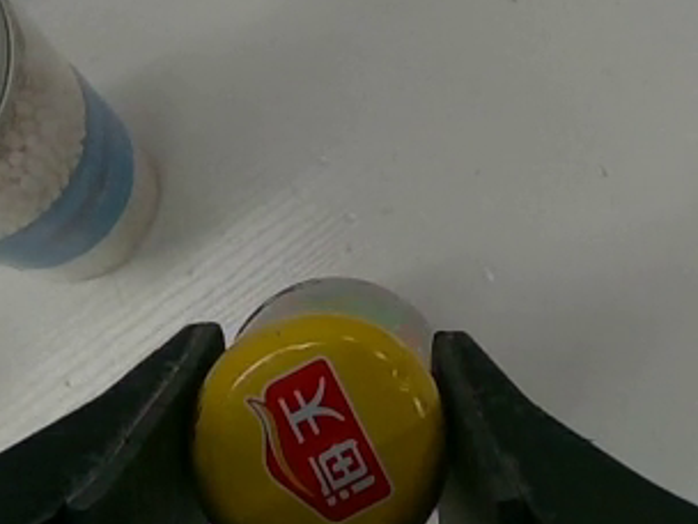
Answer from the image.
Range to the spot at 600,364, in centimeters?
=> 29.6
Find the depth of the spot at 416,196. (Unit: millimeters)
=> 302
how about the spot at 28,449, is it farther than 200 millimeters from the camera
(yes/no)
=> no
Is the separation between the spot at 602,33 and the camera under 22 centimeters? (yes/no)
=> no
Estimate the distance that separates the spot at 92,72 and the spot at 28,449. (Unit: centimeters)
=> 23.5
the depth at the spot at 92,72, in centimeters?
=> 30.7
